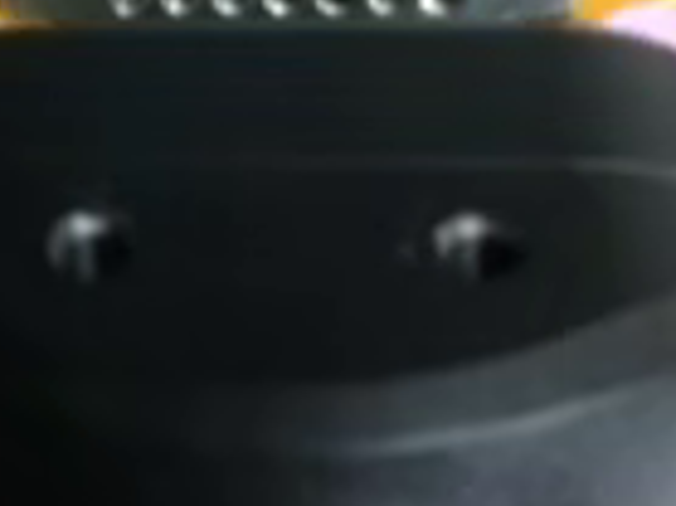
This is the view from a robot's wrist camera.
**What's the depth to the spot at pixel column 167, row 323?
Options: 48.8 centimeters | 25.9 centimeters | 13.8 centimeters | 7.3 centimeters**
7.3 centimeters

**distance the spot at pixel column 192, row 221 and the spot at pixel column 396, row 270
Measure in centimetres.**
1.2 centimeters

**distance from the spot at pixel column 60, row 318 to the spot at pixel column 303, row 99? Measure in centimetres.**
2.2 centimeters

